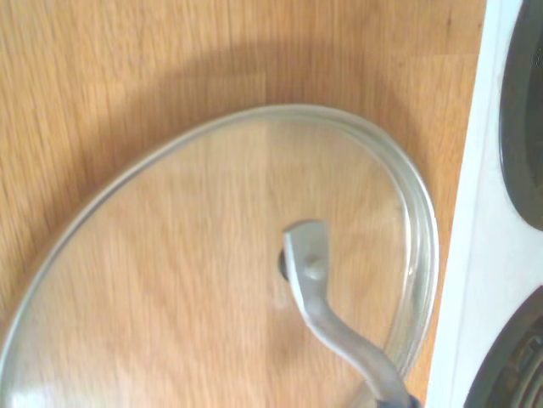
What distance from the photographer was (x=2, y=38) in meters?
0.123
